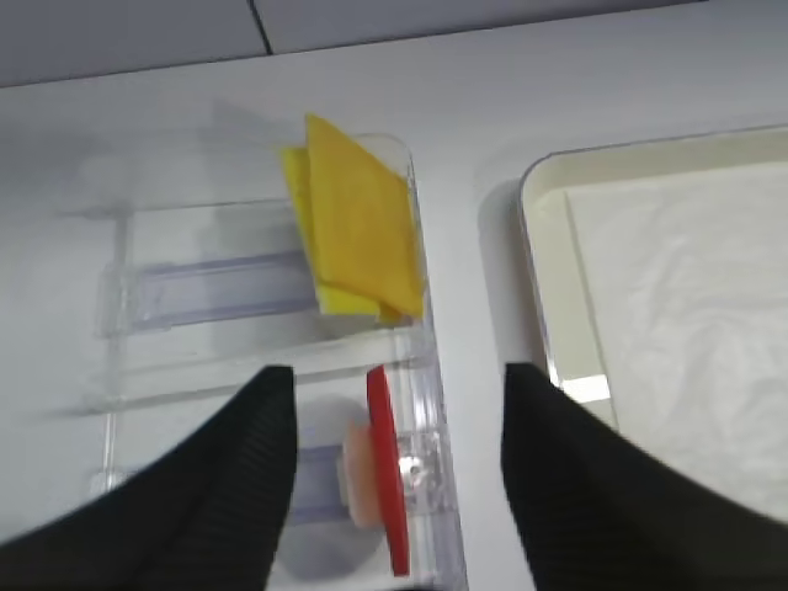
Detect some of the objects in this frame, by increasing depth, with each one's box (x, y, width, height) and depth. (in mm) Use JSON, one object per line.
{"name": "red plastic object", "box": [367, 366, 43, 210], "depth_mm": 247}
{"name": "yellow sponge", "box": [307, 115, 117, 203], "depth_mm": 291}
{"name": "white tray", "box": [521, 128, 267, 393], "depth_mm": 334}
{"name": "clear plastic organizer", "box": [84, 195, 381, 396], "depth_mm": 347}

